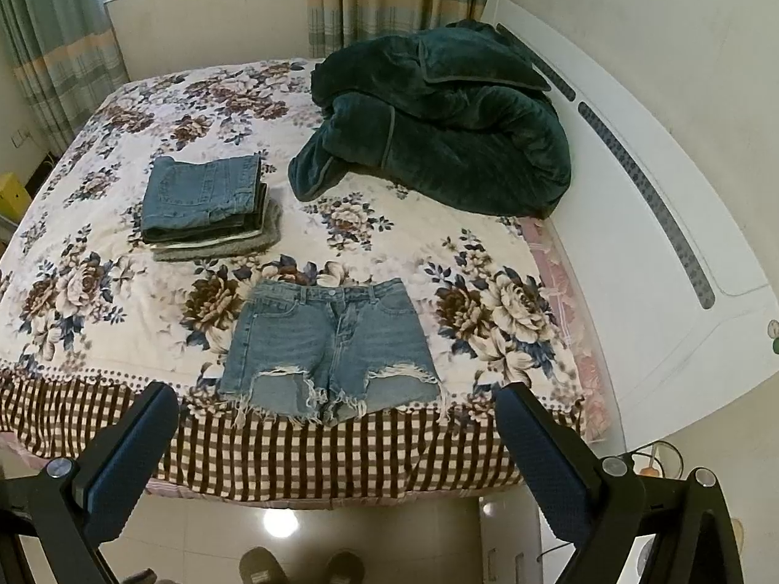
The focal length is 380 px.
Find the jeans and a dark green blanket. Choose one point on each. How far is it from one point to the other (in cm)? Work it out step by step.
Jeans: at (316, 353), depth ≈ 75.6 cm
Dark green blanket: at (447, 109), depth ≈ 95.8 cm
Difference across the image ≈ 71.1 cm
Depth difference = 95.8 − 75.6 = 20.2 cm
Straight-line distance = √(difference across the image² + depth difference²) = √(71.1² + 20.2²) = 73.9 cm
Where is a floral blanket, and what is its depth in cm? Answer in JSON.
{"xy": [85, 320], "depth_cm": 80.2}
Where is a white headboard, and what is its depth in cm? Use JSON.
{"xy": [634, 223], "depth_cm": 68.7}
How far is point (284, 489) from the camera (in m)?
0.621
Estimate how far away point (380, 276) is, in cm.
88.8
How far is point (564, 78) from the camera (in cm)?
92.3
